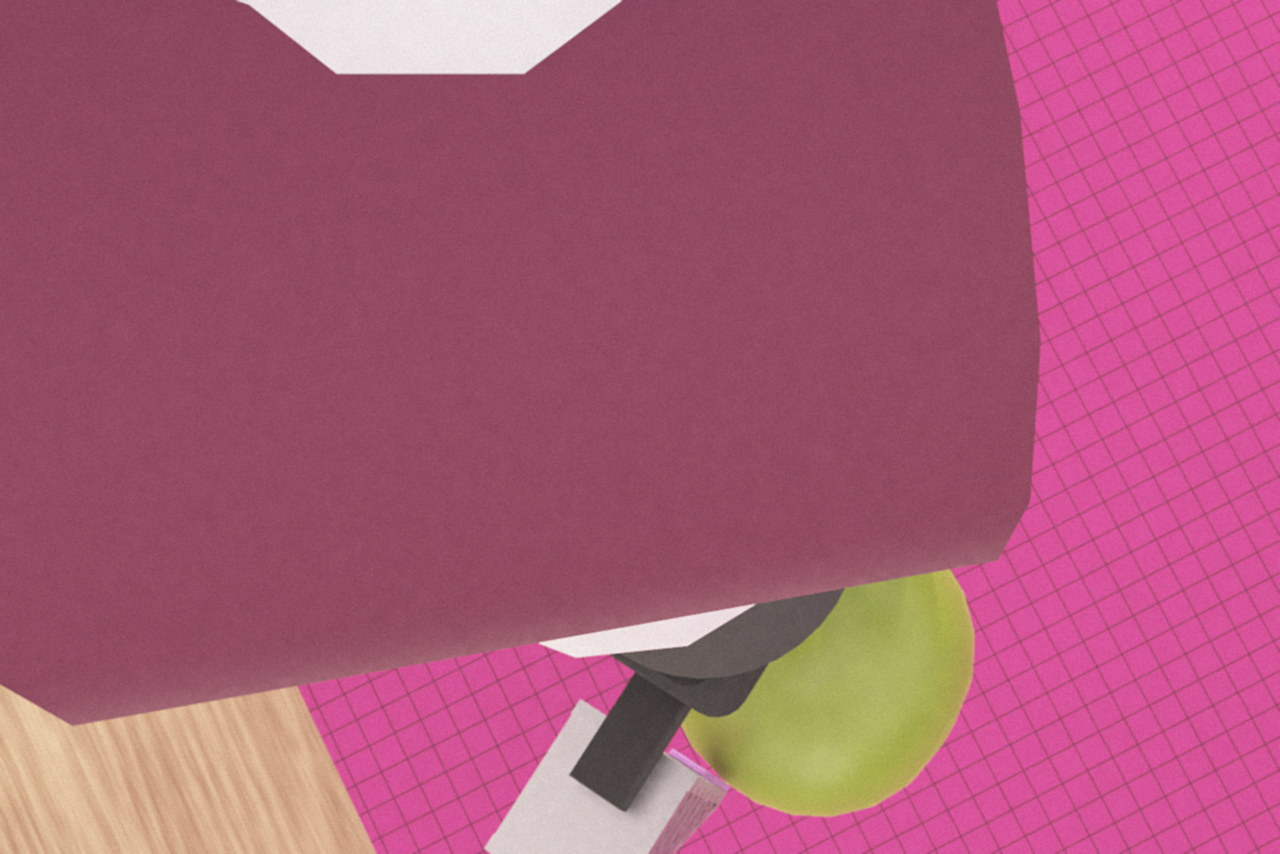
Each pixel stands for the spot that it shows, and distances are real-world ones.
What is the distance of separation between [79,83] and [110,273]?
0.057 ft

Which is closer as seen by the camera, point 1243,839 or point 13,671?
point 13,671

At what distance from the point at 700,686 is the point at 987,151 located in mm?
182

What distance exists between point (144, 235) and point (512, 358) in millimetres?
34

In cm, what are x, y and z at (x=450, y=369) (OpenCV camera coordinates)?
(-1.7, -0.5, 16.2)

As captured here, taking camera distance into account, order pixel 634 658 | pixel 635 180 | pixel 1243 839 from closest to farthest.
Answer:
1. pixel 635 180
2. pixel 634 658
3. pixel 1243 839

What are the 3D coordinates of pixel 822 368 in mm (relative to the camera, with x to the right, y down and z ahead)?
(17, -5, 165)

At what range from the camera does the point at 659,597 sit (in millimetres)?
190

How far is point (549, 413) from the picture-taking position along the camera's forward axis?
0.164 meters

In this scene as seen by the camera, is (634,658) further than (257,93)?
Yes

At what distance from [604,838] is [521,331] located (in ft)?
0.701

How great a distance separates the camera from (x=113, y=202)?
0.157 metres

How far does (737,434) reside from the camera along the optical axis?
0.552 feet

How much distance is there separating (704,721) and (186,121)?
280 millimetres

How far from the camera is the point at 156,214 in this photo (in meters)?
0.157

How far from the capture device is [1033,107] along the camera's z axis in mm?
709

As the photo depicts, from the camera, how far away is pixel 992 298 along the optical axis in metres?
0.164

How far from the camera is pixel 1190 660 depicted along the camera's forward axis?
0.683 m

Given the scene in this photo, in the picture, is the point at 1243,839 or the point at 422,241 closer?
the point at 422,241

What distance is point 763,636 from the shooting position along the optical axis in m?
0.304

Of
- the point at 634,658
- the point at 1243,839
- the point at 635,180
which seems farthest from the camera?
the point at 1243,839

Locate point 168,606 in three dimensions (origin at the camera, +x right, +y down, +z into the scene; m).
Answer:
(-0.046, 0.017, 0.173)

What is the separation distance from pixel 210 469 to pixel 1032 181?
58.4cm
